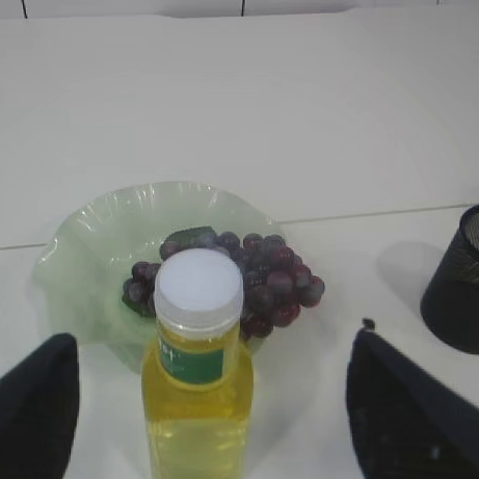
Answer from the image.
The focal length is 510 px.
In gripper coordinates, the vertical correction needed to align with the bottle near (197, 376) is 3 inches down.
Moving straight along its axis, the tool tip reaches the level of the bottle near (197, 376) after 4 inches.
